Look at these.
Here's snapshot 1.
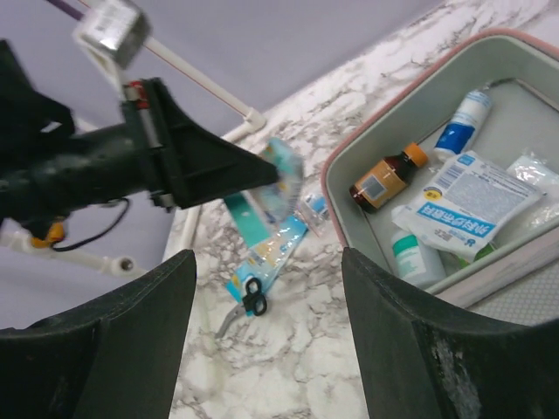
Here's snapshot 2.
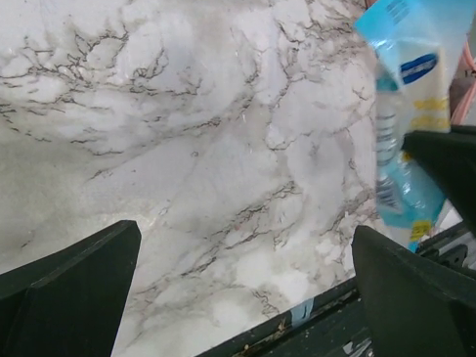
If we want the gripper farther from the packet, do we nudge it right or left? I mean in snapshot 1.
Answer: left
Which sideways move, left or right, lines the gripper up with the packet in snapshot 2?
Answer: right
